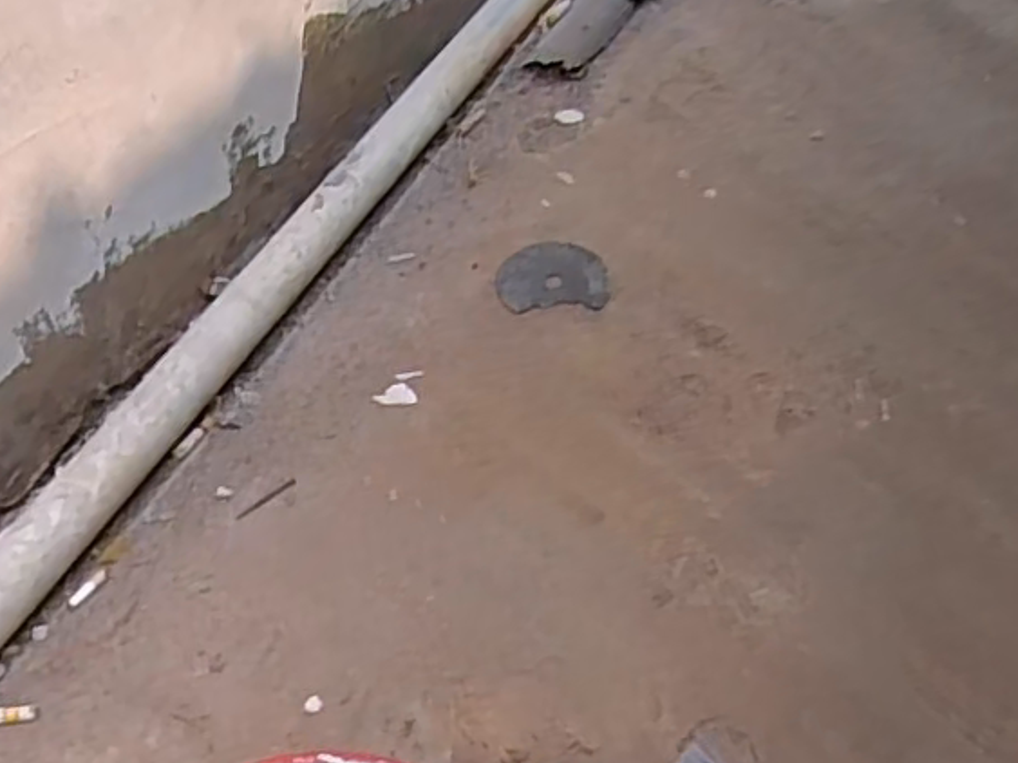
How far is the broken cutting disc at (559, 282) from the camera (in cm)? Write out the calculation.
Endpoints: (494, 282), (608, 276)
True size: about 9.7 cm
Size in pixels = sqrt((608 - 494)^2 + (282 - 276)^2) = 114 px
Focal length: about 1050 px
Distance from the camera = focal length * true size / size in pixels = 1050 * 9.7 / 114 = 89.3 cm
